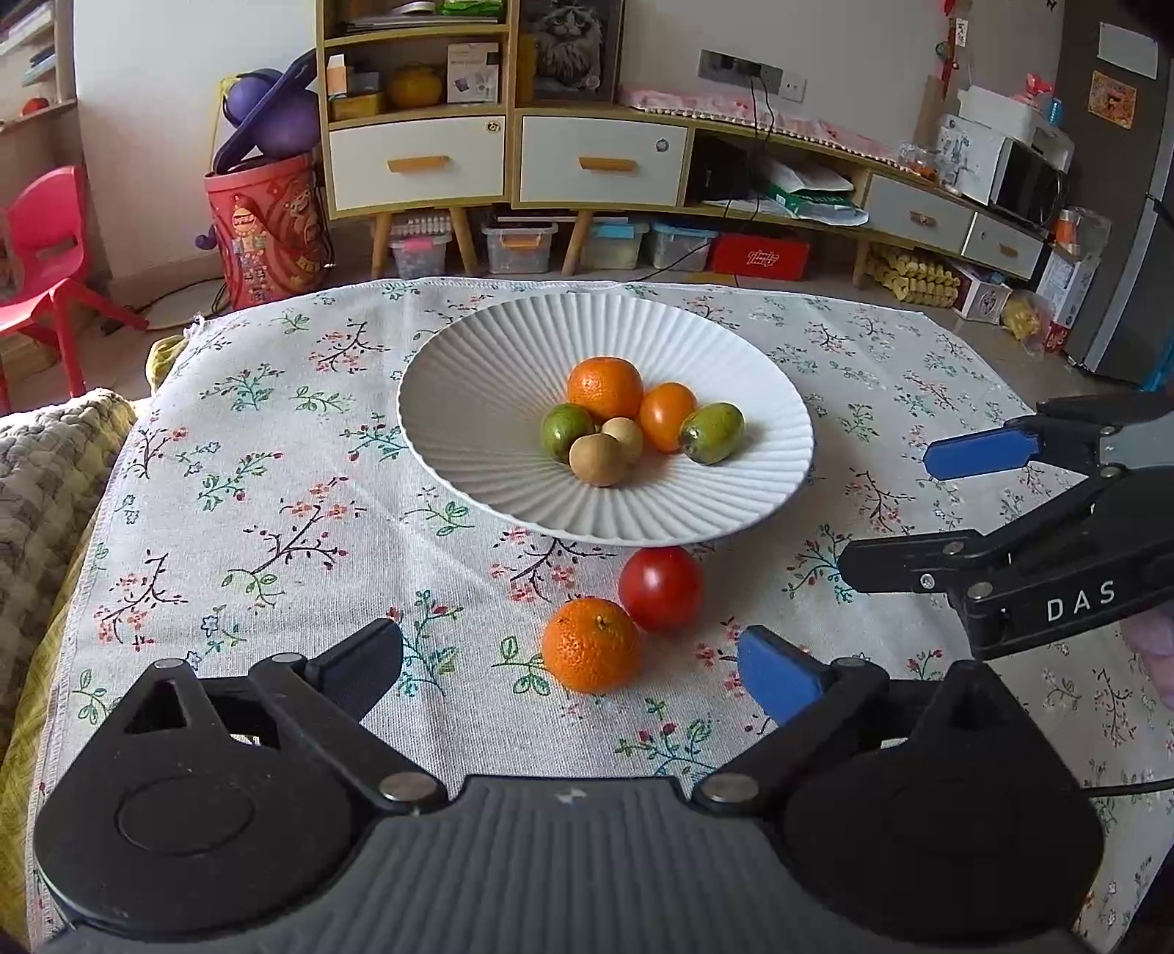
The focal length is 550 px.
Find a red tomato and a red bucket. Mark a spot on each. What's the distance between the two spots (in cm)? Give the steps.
Red tomato: at (661, 588), depth ~ 20.3 cm
Red bucket: at (268, 228), depth ~ 92.0 cm
Offset across the image ~ 90.8 cm
Depth offset = 92.0 - 20.3 = 71.7 cm
Distance = sqrt(offset across the image**2 + depth offset**2) = sqrt(90.8**2 + 71.7**2) = 115.7 cm
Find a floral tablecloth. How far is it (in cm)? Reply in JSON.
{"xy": [257, 514], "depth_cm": 23.9}
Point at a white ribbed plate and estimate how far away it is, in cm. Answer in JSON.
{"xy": [470, 397], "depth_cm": 28.2}
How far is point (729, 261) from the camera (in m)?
1.270
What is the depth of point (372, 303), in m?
0.370
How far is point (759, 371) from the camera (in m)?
0.299
